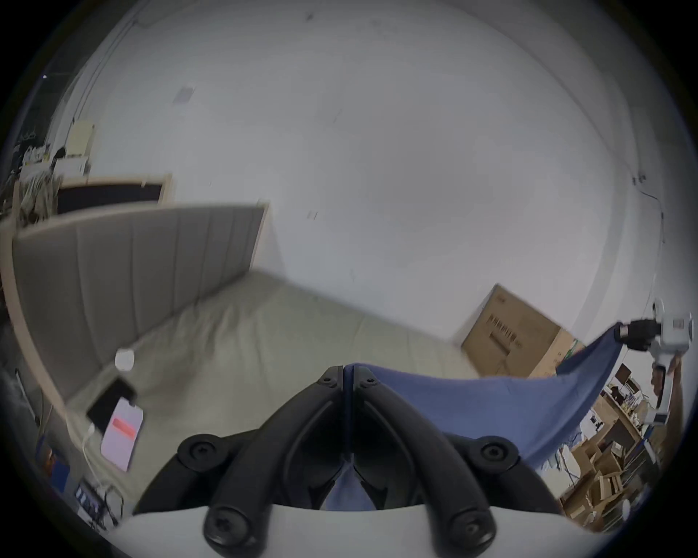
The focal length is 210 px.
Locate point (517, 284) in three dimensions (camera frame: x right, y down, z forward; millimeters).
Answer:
(1213, 33, 1168)

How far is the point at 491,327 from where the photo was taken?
1.090m

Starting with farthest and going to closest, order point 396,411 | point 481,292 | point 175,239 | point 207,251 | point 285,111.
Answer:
point 481,292, point 285,111, point 207,251, point 175,239, point 396,411

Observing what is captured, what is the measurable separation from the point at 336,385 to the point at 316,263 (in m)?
1.109

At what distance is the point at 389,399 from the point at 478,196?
131.9 centimetres

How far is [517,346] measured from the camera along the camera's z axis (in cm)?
82.6

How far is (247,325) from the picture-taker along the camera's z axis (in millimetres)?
677

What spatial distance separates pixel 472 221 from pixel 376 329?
847 millimetres

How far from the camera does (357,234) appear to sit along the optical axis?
1.119 meters

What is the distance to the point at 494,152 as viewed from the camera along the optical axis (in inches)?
35.70

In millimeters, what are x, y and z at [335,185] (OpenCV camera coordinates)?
(-75, -513, 1040)

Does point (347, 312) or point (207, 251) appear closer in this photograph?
point (207, 251)

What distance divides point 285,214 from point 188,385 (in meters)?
0.965

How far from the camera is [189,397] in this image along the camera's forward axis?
337mm

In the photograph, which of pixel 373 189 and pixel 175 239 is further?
pixel 373 189

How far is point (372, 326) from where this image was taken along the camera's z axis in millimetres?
1079

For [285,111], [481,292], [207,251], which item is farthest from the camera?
[481,292]

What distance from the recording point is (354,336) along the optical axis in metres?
0.917

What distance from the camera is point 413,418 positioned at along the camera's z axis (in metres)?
0.061

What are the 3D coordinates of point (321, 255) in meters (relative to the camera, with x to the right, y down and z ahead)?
(-0.157, -0.141, 1.159)

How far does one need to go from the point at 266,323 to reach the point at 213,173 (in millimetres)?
1021

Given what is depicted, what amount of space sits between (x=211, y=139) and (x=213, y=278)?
0.955 metres

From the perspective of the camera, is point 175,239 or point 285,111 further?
point 285,111
